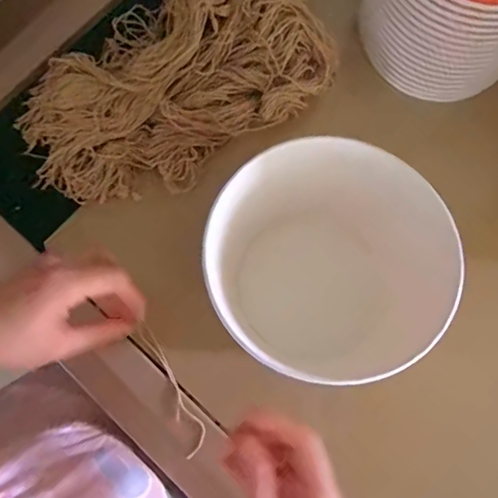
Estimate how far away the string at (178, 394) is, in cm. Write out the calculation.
Edge pixels: (143, 322), (196, 453)
Physical size ≈ 12.3 cm
Size in pixels = √((196 - 143)² + (453 - 322)²) = 141 px
Focal length ≈ 480 px
Distance = focal length × physical size / size in pixels = 480 × 12.3 / 141 = 41.9 cm
